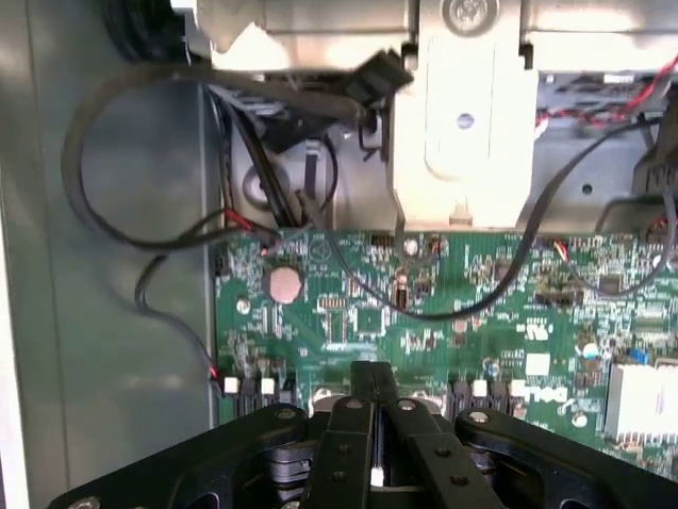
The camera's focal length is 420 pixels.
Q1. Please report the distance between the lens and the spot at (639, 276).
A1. Roughly 9.1 inches.

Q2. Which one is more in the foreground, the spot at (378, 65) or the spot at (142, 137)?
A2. The spot at (378, 65).

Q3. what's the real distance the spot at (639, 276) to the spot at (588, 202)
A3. Roughly 1.9 inches.

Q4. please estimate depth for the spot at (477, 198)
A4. Roughly 5.8 inches.

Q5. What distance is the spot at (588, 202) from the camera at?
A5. Roughly 9.5 inches.

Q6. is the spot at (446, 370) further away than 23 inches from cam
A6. No.

